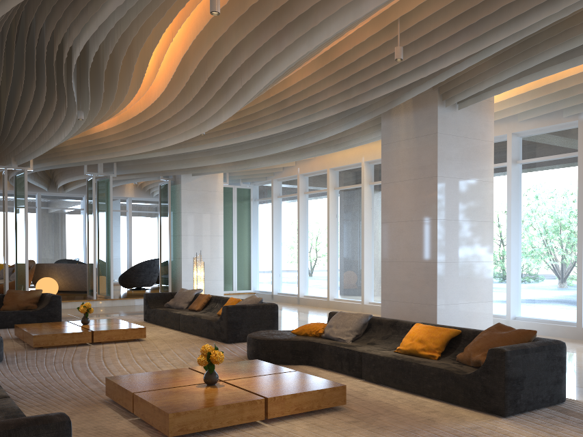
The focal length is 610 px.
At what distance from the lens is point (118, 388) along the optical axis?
5338 mm

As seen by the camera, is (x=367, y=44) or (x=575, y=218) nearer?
(x=367, y=44)

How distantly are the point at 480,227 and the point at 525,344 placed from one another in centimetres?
431

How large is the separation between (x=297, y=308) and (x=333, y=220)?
94.4 inches

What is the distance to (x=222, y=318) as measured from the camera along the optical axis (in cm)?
922

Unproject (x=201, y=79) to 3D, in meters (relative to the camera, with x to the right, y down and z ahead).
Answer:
(-1.26, -1.96, 8.89)

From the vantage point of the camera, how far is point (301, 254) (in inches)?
642

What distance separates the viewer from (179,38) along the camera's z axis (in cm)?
839

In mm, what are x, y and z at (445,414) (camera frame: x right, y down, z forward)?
(1309, 1661, 4966)

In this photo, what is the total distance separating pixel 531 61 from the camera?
6.87 meters

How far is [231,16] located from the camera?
22.1ft

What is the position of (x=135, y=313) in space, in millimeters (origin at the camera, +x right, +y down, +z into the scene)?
(-3601, 2202, 14198)

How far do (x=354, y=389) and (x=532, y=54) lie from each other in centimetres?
418

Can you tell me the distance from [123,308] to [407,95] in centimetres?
998

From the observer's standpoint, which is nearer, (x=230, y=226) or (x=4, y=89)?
(x=4, y=89)

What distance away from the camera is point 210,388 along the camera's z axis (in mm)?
5141

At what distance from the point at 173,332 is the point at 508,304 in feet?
19.3

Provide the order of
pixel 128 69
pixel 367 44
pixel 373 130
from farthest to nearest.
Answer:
pixel 373 130, pixel 128 69, pixel 367 44

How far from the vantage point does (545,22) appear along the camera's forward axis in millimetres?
5662

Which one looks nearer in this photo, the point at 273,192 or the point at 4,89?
the point at 4,89

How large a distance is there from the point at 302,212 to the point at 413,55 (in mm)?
9308

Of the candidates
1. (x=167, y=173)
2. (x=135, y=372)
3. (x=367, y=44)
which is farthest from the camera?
(x=167, y=173)

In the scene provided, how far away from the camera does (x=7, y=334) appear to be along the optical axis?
413 inches
